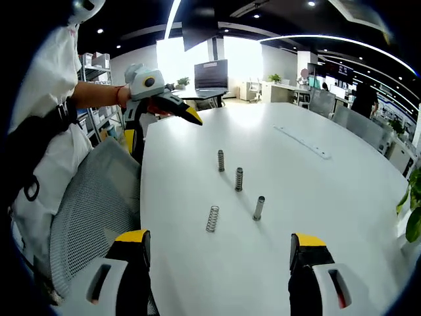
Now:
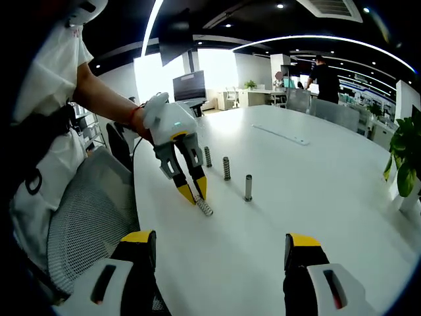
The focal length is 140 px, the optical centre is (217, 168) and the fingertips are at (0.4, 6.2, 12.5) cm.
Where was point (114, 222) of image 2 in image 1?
[118, 217]
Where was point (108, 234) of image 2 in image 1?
[111, 230]
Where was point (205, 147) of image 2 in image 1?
[219, 151]
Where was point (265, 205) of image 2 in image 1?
[273, 225]
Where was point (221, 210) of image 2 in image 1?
[227, 224]
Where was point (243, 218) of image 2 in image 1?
[249, 237]
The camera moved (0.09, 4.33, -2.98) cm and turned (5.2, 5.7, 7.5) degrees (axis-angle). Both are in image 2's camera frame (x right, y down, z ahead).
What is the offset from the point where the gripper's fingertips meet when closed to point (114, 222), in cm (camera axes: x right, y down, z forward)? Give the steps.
In image 1: (118, 217)
Lens distortion: too large to triangulate
Depth ≈ 21.9 cm
Right of the camera ≈ -21.8 cm
Down from the camera ≈ 11.5 cm
Offset = (right, down, depth) − fingertips = (-21.8, 11.5, 21.9) − (0.4, 6.2, 12.5) = (-22.2, 5.3, 9.4) cm
Between the fingers? no
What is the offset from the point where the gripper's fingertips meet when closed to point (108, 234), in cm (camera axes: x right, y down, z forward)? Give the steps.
In image 1: (111, 230)
Lens distortion: too large to triangulate
Depth ≈ 17.8 cm
Right of the camera ≈ -20.3 cm
Down from the camera ≈ 12.4 cm
Offset = (right, down, depth) − fingertips = (-20.3, 12.4, 17.8) − (0.4, 6.2, 12.5) = (-20.7, 6.2, 5.3) cm
Between the fingers? no
